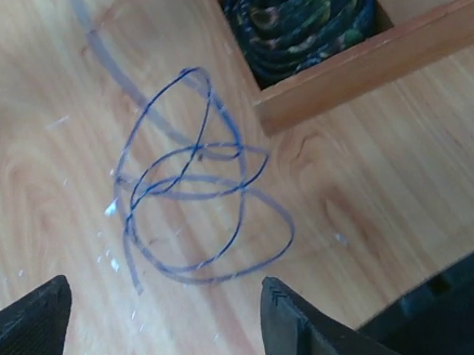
How far does the wooden tray at (446, 9) lie from the point of view of this shot? Use a full sentence.
Measured from the camera, the wooden tray at (446, 9) is 25.0 centimetres away.

Could you work out how far sideways the hand needs to shift to line up with the wooden tray at (446, 9)? Use a full sentence.
Compared with the fingertips, the wooden tray at (446, 9) sits off to the side by 14.7 centimetres right.

